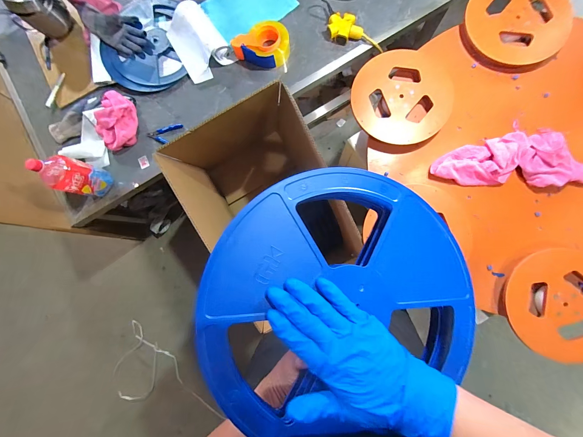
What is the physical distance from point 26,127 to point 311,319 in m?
1.21

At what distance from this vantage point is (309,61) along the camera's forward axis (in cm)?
81.3

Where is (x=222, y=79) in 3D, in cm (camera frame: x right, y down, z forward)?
(-23.3, -47.0, 84.4)

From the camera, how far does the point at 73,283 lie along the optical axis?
1325 mm

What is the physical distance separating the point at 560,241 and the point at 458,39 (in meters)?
0.63

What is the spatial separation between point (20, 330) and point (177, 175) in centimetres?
138.6

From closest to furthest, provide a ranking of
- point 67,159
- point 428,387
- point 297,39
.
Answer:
point 428,387, point 67,159, point 297,39

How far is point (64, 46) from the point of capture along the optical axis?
89.0 centimetres

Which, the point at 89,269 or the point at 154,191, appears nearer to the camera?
the point at 154,191

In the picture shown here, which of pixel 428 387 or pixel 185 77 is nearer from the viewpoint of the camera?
pixel 428 387

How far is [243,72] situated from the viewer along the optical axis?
849mm

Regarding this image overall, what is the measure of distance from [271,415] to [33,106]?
49.12 inches

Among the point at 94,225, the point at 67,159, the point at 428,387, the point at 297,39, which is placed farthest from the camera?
the point at 94,225

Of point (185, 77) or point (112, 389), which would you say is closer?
point (185, 77)

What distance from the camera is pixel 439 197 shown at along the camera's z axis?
660mm

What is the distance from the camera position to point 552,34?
70.3 cm

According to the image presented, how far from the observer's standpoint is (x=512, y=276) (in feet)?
2.16

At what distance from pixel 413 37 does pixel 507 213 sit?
0.97 metres

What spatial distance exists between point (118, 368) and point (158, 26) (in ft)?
4.99

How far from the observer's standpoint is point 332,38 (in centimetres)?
80.9

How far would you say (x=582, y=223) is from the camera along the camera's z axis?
67.4cm

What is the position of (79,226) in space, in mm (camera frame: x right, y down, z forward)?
(-726, 28, 856)

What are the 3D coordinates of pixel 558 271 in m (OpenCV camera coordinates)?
(0.675, 0.135, 0.631)
